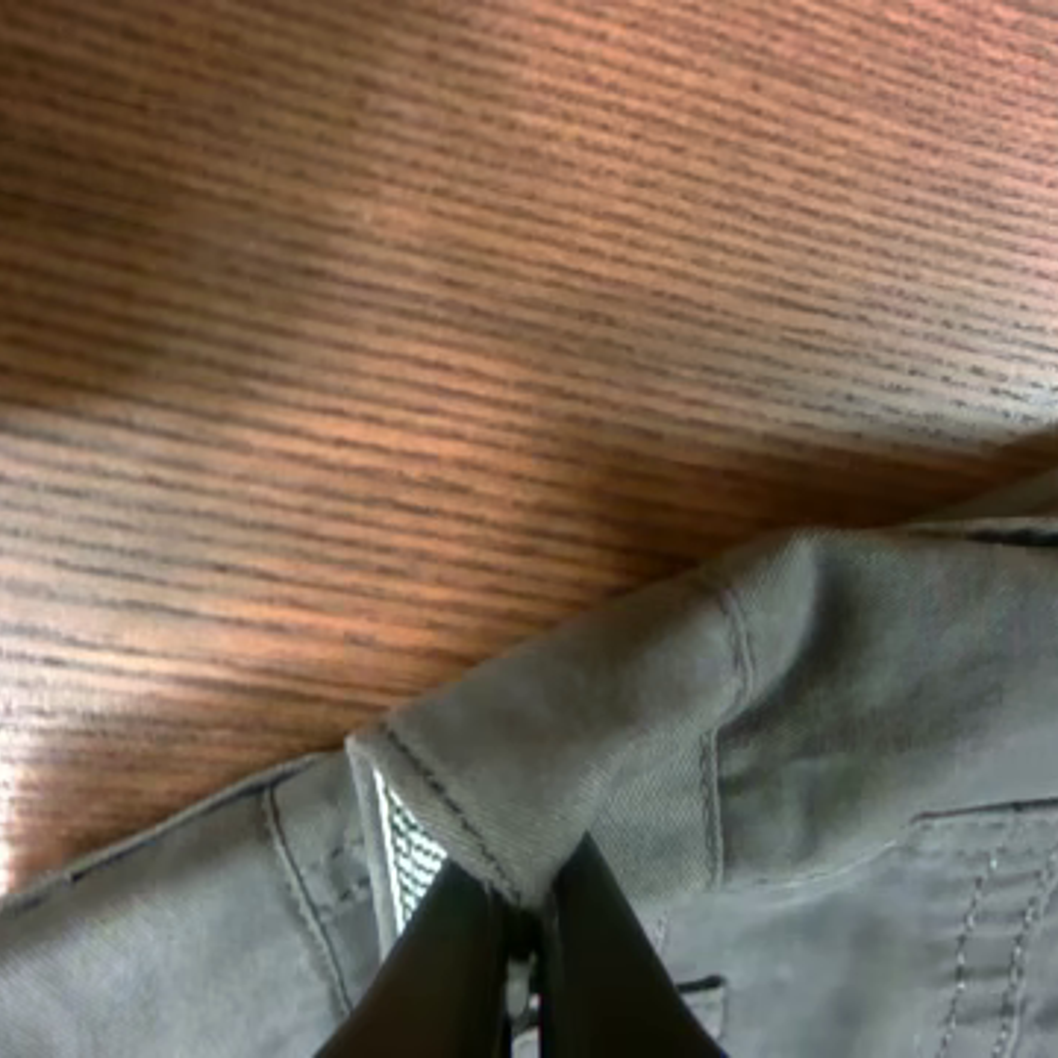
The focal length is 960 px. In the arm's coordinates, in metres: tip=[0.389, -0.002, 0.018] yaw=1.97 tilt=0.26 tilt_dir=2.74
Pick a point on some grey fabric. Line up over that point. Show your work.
Grey fabric: at (1006, 765)
Spot straight below the gripper: (482, 729)
Gap right in the picture ≈ 0.074 m
Gap up in the picture ≈ -0.008 m
Picture right, in the arm's axes = (cos(yaw), sin(yaw)) = (cos(1.97), sin(1.97)) = (-0.389, 0.921)
Picture up, in the arm's axes = (-sin(yaw), cos(yaw)) = (-0.921, -0.389)
Move = gap right × picture right + gap up × picture up = 0.074 × (-0.389, 0.921) + (-0.008) × (-0.921, -0.389) = (-0.021, 0.071) m
New position = tip + move = (0.389, -0.002) + (-0.021, 0.071) = (0.368, 0.069) m
Length of the move = √((-0.021)² + 0.071²) = 0.074 m
Lined up before the move (within 0.02 m)? 0.074 ≥ 0.02, so no
